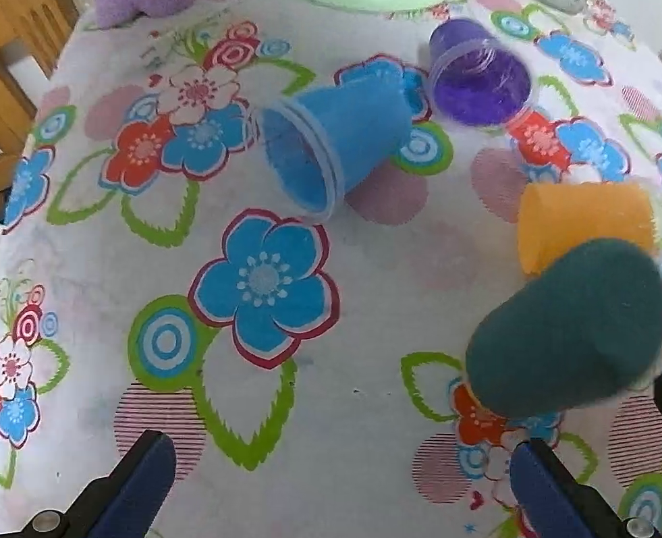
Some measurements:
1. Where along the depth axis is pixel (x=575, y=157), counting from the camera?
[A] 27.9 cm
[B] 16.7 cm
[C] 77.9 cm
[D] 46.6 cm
A
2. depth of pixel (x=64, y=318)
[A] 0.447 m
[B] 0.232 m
B
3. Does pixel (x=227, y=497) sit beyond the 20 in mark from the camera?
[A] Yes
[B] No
B
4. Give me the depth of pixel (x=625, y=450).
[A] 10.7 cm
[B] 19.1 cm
B
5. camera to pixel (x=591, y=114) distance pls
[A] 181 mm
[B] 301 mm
B
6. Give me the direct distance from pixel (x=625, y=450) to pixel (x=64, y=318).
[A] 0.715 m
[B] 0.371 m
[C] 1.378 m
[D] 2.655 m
B
